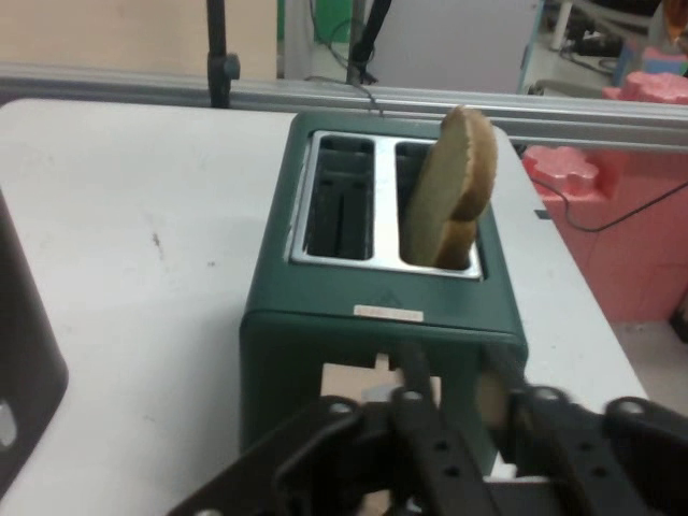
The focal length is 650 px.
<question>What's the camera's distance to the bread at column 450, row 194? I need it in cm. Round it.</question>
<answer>32 cm</answer>
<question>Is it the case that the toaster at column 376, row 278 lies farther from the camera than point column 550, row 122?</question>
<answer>nope</answer>
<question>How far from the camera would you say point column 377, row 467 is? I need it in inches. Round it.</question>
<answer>5 in</answer>
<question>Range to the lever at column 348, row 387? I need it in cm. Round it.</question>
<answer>27 cm</answer>
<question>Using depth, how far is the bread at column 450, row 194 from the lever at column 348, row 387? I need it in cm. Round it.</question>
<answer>11 cm</answer>
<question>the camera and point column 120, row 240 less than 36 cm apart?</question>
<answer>nope</answer>
